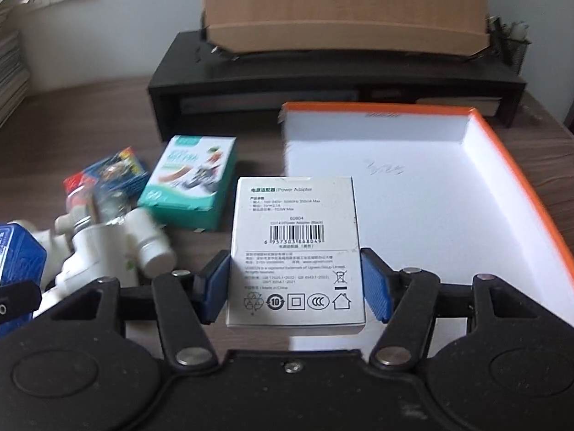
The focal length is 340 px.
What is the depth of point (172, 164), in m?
0.32
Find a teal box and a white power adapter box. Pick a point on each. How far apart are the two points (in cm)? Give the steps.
Teal box: at (185, 189), depth: about 29.0 cm
White power adapter box: at (295, 249), depth: about 13.5 cm
Offset in the image plane: about 9.6 cm
Depth offset = 29.0 - 13.5 = 15.5 cm
Total distance = sqrt(offset in the image plane^2 + depth offset^2) = sqrt(9.6^2 + 15.5^2) = 18.2 cm
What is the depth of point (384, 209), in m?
0.31
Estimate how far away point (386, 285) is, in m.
0.10
